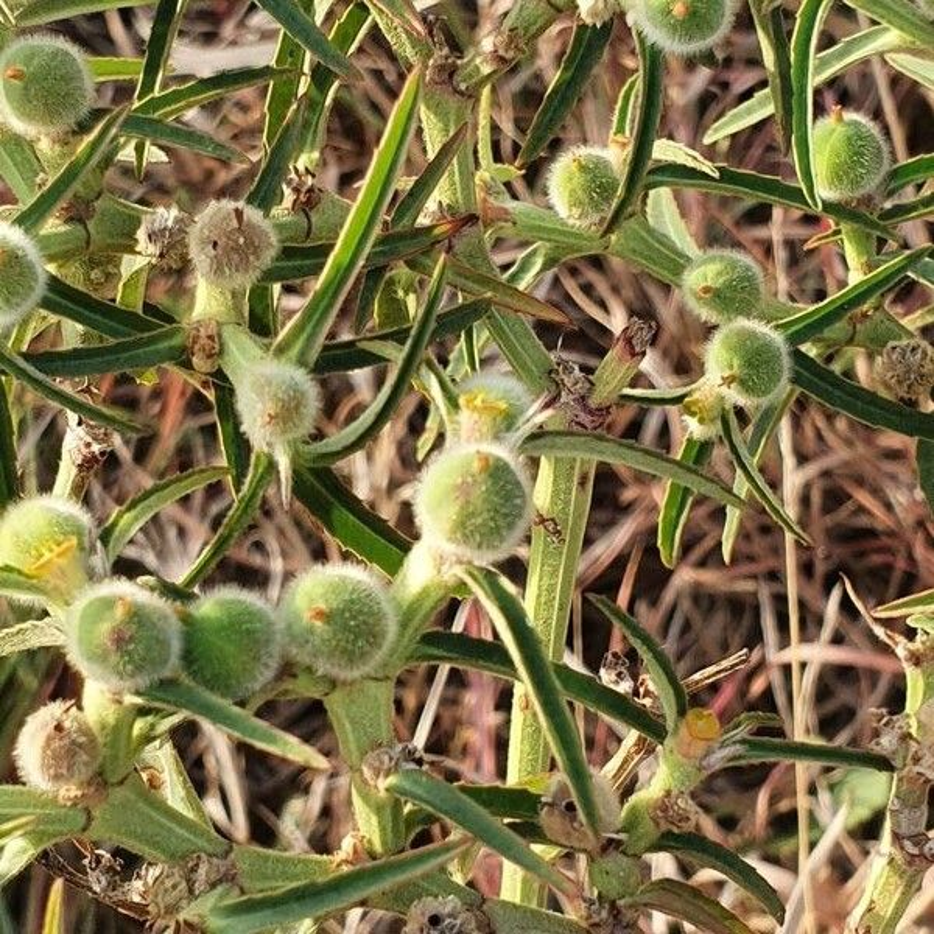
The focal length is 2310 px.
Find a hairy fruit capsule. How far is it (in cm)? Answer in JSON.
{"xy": [474, 503], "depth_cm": 15.6}
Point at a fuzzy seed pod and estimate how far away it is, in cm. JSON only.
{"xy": [338, 620], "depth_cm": 15.8}
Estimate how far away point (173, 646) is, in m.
0.15
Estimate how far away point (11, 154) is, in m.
0.19
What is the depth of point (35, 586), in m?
0.16
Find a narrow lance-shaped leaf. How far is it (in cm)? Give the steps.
Pixel: (354, 234)
Edge pixels: (298, 358), (419, 72)
Span in pixels = √((419 − 298)² + (358 − 72)²) = 311 px
Real span ≈ 2.3 cm
Distance = focal length × real span ÷ span in pixels = 2310 × 2.3 ÷ 311 = 17.1 cm
